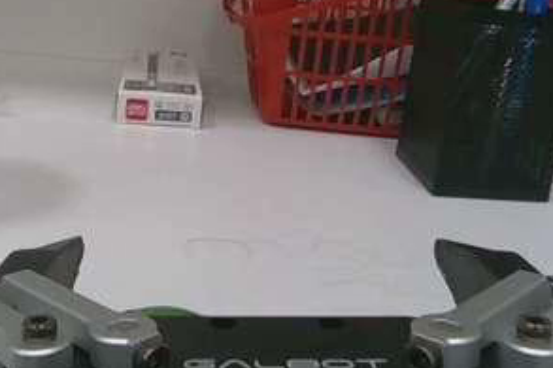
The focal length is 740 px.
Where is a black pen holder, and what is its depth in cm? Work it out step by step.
Location: (493, 72)
Opposite edges: (474, 197), (502, 12)
Apparent span = √((502 - 474)² + (197 - 12)²) = 187 px
True span ≈ 10.6 cm
Distance from the camera = focal length × true span / apparent span = 740 × 10.6 / 187 = 41.9 cm
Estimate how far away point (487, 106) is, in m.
0.408
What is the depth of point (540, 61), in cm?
40.3
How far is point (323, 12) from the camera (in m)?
0.484
